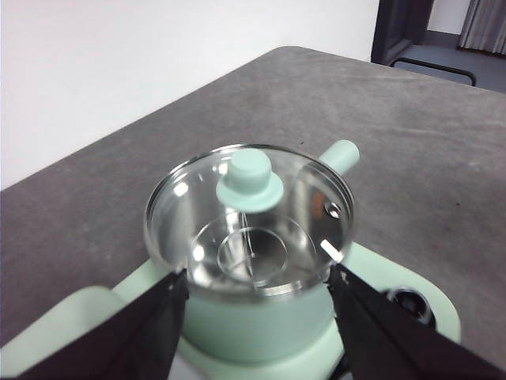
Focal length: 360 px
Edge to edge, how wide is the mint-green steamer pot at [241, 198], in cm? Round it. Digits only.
13

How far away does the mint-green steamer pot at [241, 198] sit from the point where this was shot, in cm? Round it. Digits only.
25

